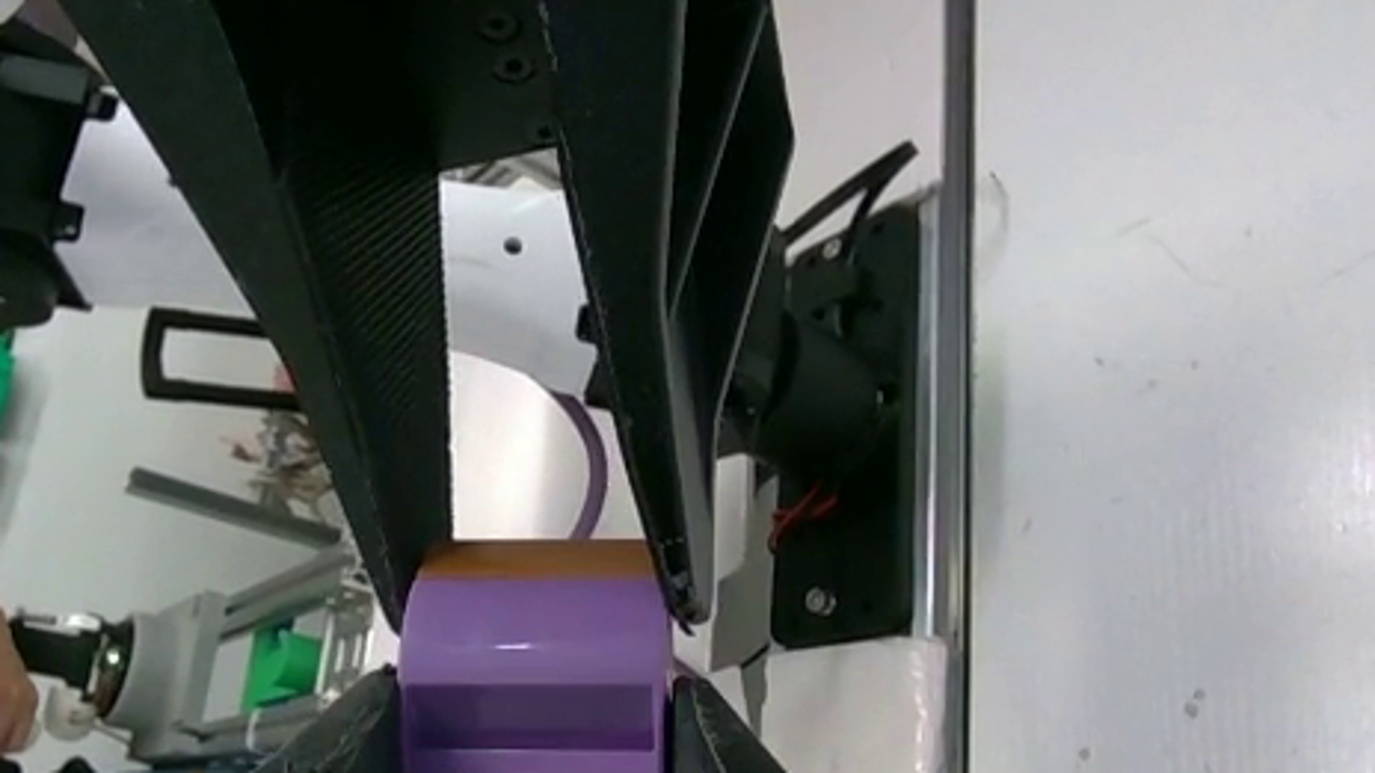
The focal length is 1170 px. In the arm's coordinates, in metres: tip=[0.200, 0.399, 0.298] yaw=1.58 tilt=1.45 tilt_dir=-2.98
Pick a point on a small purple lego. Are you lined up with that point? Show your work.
Small purple lego: at (534, 647)
Where the gripper would land if lowered straight down: (537, 696)
Offset right in the image ≈ 0.015 m
Offset up in the image ≈ -0.002 m
Image right, in the arm's axes = (cos(yaw), sin(yaw)) = (cos(1.58), sin(1.58)) = (-0.009, 1.000)
Image up, in the arm's axes = (-sin(yaw), cos(yaw)) = (-1.000, -0.009)
Move = offset right · image right + offset up · image up = 0.015 · (-0.009, 1.000) + (-0.002) · (-1.000, -0.009) = (0.002, 0.015) m
New position = tip + move = (0.200, 0.399) + (0.002, 0.015) = (0.202, 0.414) m
Length of the move = √(0.002² + 0.015²) = 0.015 m
Lined up (within 0.02 m)? 0.015 < 0.02, so yes
